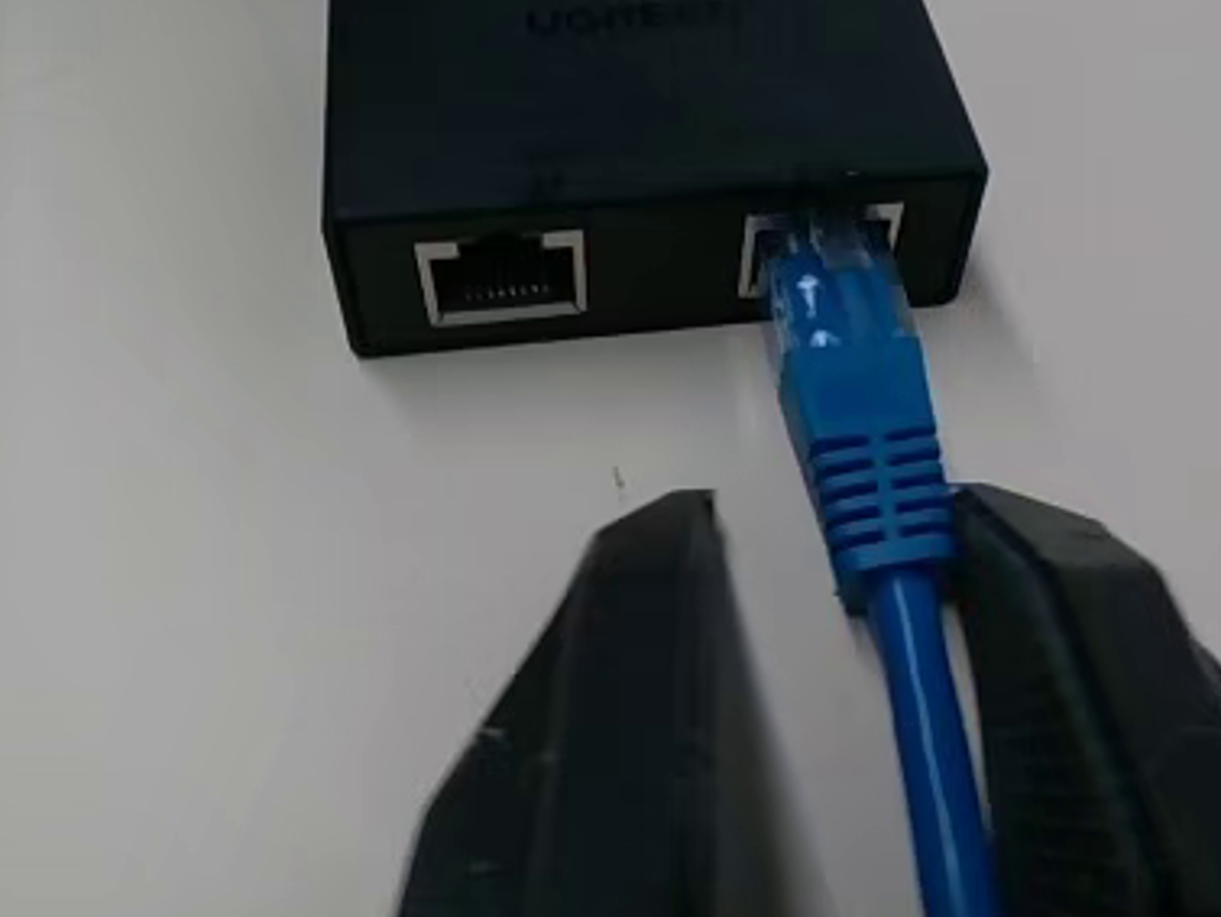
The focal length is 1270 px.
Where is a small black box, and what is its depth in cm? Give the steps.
Location: (597, 76)
Opposite edges: (329, 126), (956, 92)
Size in the image = √((956 - 329)² + (126 - 92)²) = 628 px
True size ≈ 5.5 cm
Depth = focal length · true size / size in the image = 1270 · 5.5 / 628 = 11.1 cm
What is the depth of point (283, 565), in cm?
10.4
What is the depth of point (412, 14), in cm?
11.5
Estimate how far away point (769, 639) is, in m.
0.103
